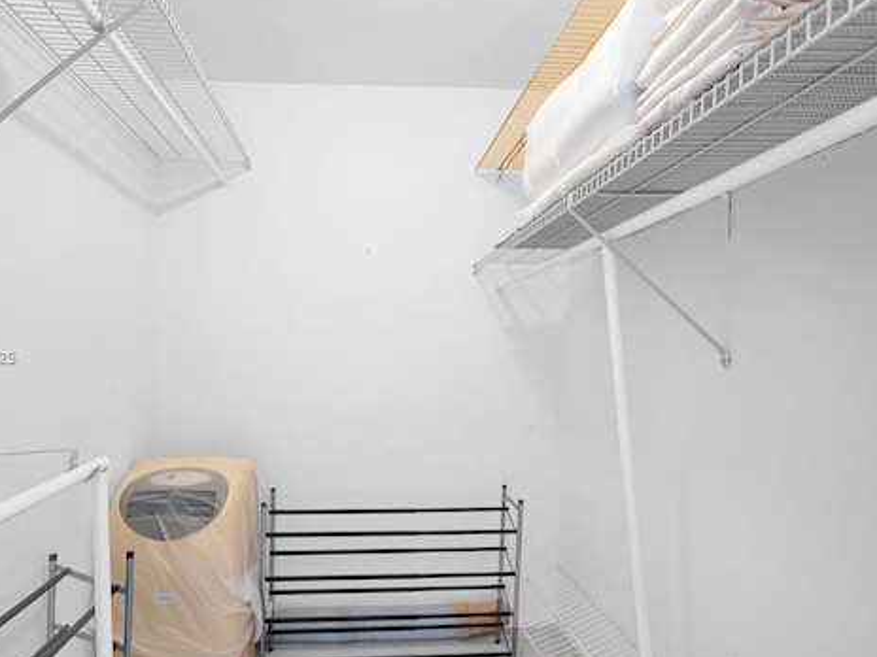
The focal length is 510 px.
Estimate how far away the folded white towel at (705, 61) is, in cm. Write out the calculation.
Edge pixels: (640, 118), (759, 20)
Physical size ≈ 24.5 cm
Size in pixels = √((759 − 640)² + (118 − 20)²) = 154 px
Distance from the camera = focal length × physical size ÷ size in pixels = 510 × 24.5 ÷ 154 = 81.1 cm
